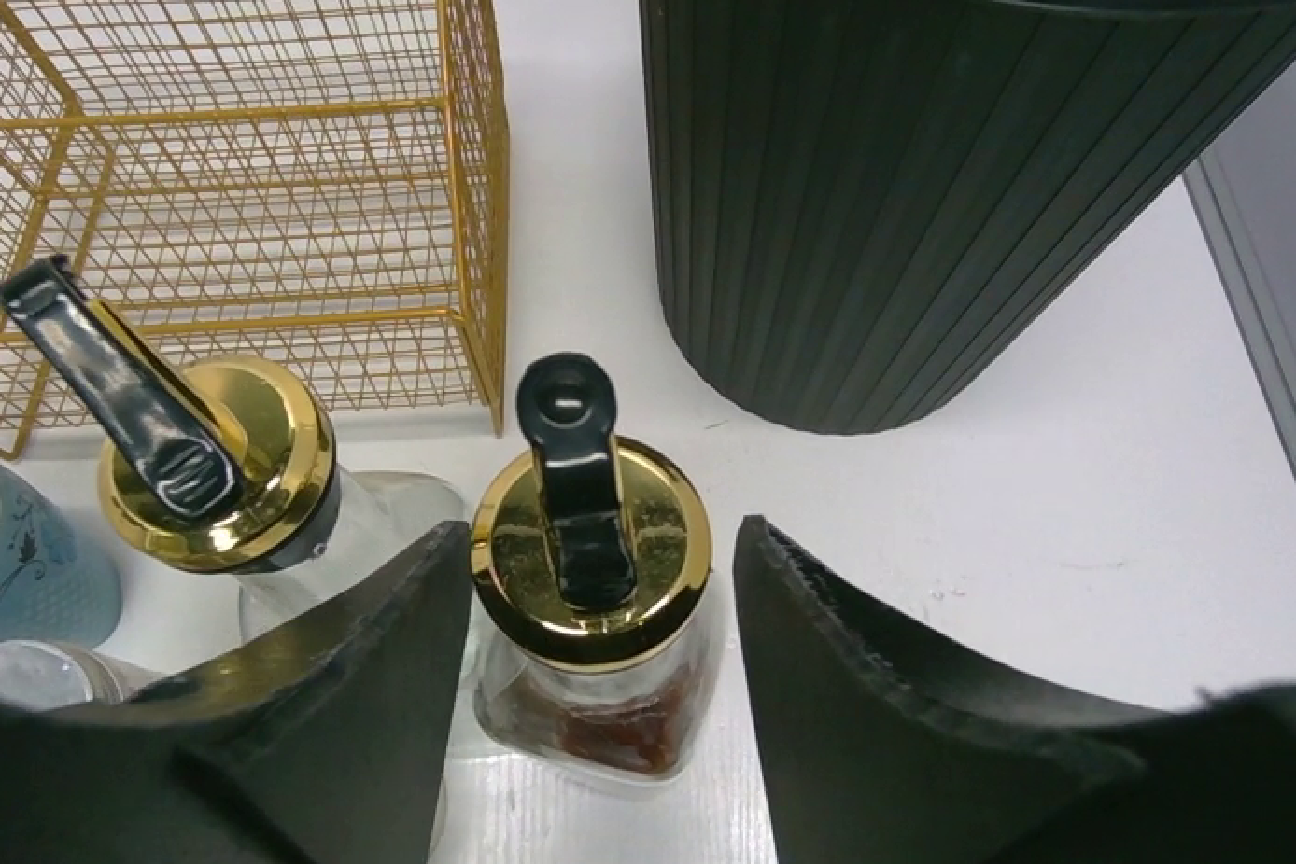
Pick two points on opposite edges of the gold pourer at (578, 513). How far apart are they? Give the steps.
Real span ≈ 3.3 cm
Edges: (492, 485), (709, 557)
Span in the image = sqrt((709 - 492)^2 + (557 - 485)^2) = 229 px
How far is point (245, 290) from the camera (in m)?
0.45
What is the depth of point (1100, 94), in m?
0.19
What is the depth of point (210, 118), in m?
0.29
